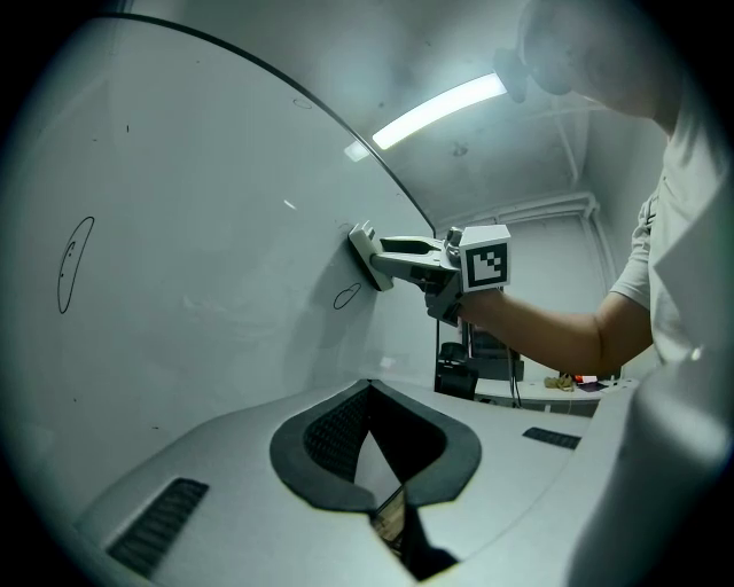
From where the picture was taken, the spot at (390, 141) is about 1265 mm away.
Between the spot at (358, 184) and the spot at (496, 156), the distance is 2407 mm.
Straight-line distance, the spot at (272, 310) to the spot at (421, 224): 545 mm.
